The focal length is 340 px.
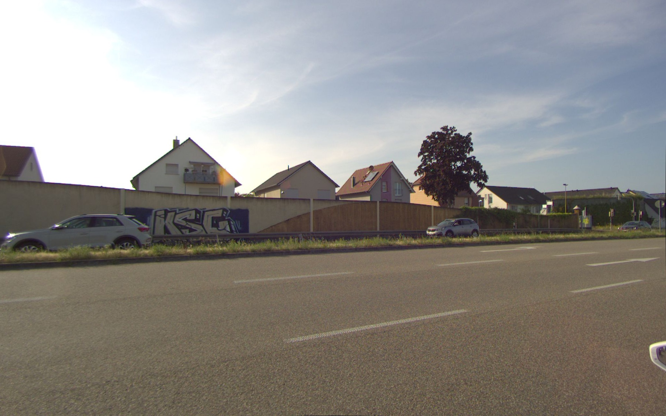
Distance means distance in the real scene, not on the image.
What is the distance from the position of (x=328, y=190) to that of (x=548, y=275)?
139ft

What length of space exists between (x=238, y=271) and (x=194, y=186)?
36.6 metres

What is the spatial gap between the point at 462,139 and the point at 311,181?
20970mm

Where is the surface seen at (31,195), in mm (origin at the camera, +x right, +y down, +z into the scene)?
(-15984, -769, 17918)

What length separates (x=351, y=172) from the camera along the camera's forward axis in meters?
63.6

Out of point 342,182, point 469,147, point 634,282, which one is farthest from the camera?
point 342,182

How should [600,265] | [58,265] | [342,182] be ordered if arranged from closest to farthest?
[58,265] < [600,265] < [342,182]

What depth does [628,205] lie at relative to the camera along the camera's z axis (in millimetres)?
71184

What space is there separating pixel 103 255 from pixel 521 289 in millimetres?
10719

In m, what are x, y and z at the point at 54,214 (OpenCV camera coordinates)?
(-15.10, 0.20, 18.39)

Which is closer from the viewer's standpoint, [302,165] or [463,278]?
[463,278]

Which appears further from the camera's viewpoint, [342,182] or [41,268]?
[342,182]

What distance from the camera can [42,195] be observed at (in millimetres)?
18151

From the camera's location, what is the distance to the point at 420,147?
40.2 m

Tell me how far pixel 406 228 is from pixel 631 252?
1565cm

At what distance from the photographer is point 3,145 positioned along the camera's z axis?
36.7 meters

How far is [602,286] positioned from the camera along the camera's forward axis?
7.01 meters

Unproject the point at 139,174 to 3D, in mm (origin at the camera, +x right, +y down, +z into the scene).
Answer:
(-22240, -3886, 38832)

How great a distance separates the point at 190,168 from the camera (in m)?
41.3

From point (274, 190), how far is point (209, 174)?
32.2 feet

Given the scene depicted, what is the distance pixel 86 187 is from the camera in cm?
1906

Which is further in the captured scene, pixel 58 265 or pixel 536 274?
pixel 58 265

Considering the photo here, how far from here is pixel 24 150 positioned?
36861 millimetres
